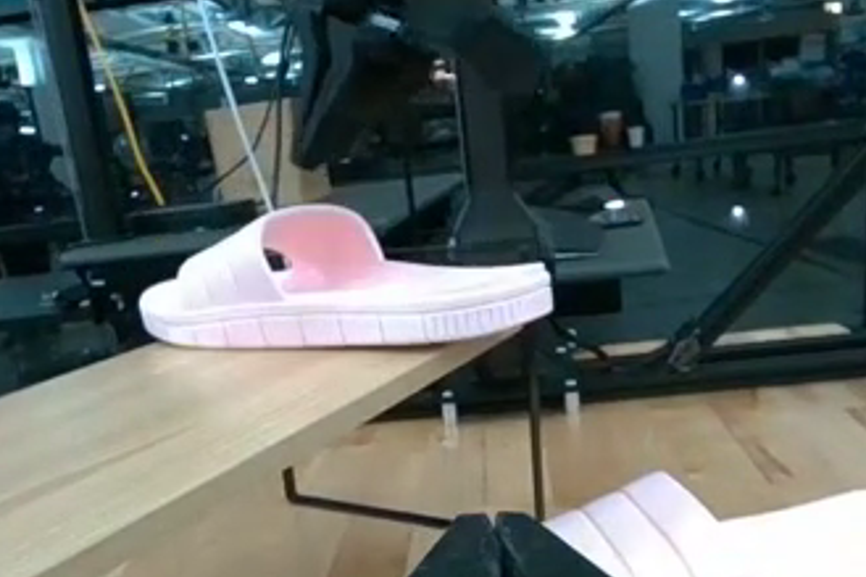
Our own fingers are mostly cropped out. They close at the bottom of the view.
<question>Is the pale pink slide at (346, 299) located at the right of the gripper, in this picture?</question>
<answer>nope</answer>
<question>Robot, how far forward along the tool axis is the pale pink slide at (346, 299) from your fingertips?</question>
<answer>~339 mm</answer>
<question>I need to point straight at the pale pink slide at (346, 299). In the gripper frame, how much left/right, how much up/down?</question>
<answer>left by 48 mm, then down by 45 mm</answer>
